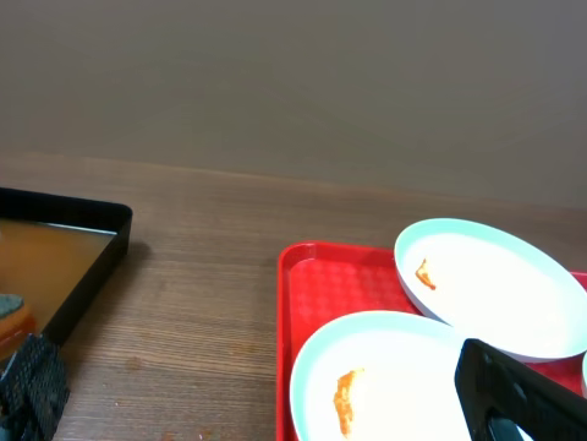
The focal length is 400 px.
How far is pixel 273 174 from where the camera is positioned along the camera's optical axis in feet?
2.027

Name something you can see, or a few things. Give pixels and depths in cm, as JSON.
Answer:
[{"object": "tray", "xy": [311, 294], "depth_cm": 38.0}]

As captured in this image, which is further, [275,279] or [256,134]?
[256,134]

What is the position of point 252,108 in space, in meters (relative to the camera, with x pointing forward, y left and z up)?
(0.565, 0.059, 0.160)

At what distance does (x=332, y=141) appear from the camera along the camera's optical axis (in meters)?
0.594

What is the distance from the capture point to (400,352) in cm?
33.0

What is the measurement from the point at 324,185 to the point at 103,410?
17.31 inches

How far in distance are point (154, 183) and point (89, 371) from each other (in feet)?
1.040

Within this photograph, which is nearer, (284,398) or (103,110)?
(284,398)

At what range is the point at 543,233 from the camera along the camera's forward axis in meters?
0.576

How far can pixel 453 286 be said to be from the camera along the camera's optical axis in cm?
41.8

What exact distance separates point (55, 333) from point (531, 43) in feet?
2.049

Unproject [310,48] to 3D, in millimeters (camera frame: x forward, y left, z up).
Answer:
(526, -21, 227)

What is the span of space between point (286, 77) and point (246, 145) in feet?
0.370

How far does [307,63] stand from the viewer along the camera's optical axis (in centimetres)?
53.6

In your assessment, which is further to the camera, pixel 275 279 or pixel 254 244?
pixel 254 244

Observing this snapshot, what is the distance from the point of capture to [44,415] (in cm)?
8.3

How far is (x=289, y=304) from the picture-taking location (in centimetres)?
36.4
